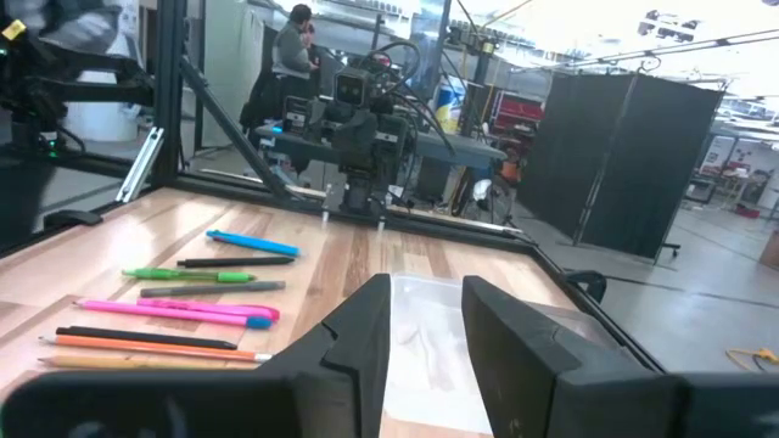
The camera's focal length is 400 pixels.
**To push the yellow pencil near column 57, row 360 away from the grey pen near column 258, row 286, should I put my hand on the right or left side of the yellow pencil near column 57, row 360, as seen from the camera?**
right

**If the grey pen near column 258, row 286 were pushed straight away from the yellow pencil near column 57, row 360, which way would it move from the camera's view, left or right?**
right

**Suppose the grey pen near column 258, row 286 and the yellow pencil near column 57, row 360 were aligned directly in front of the lens, one behind the other. Which would be hidden, the grey pen near column 258, row 286 or the yellow pencil near column 57, row 360?**
the grey pen

**In a depth map where nearer surfaces are rendered brighter, which of the grey pen near column 258, row 286 or the yellow pencil near column 57, row 360 would appear darker?**
the grey pen

